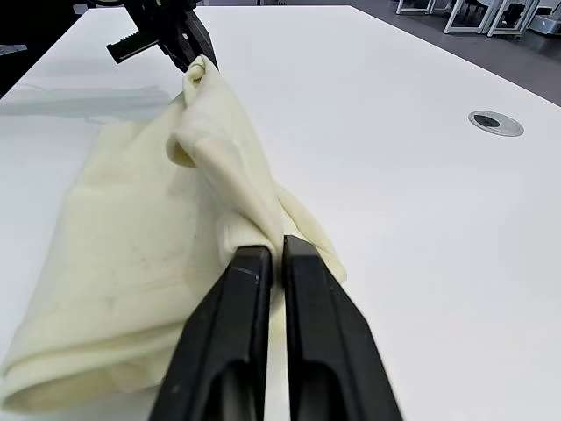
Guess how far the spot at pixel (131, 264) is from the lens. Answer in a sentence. The depth of the spot at pixel (131, 264) is 149 millimeters.
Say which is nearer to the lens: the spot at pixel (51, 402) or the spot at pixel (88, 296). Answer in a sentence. In the comparison between the spot at pixel (51, 402) and the spot at pixel (88, 296), the closer to the camera is the spot at pixel (51, 402).
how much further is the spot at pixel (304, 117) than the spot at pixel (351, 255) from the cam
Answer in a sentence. With the spot at pixel (351, 255) set to zero depth, the spot at pixel (304, 117) sits at 129 millimeters.
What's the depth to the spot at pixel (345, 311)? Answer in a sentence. The estimated depth of the spot at pixel (345, 311) from the camera is 63 millimeters.
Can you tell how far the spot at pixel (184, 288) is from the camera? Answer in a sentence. Seen from the camera, the spot at pixel (184, 288) lies at a depth of 138 millimeters.
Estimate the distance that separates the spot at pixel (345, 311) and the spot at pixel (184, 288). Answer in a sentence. The Euclidean distance from the spot at pixel (345, 311) to the spot at pixel (184, 288) measures 99 millimeters.
